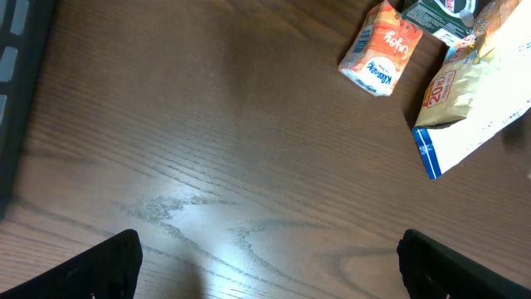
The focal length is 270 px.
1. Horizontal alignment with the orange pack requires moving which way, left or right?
right
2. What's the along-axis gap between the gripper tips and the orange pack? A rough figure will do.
19 cm
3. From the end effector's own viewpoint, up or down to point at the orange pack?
up
